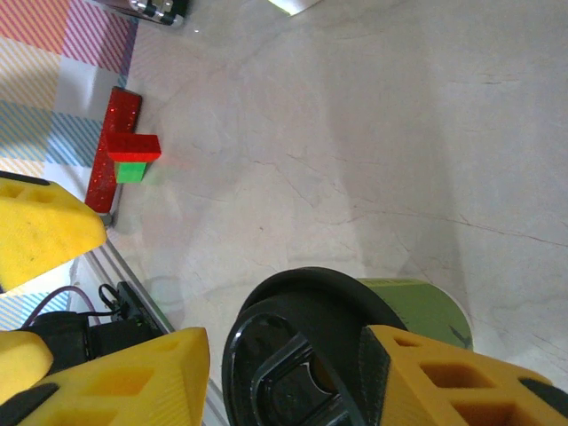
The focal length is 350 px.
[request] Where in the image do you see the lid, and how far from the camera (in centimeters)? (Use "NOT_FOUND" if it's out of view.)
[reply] 302,354, 11.7cm
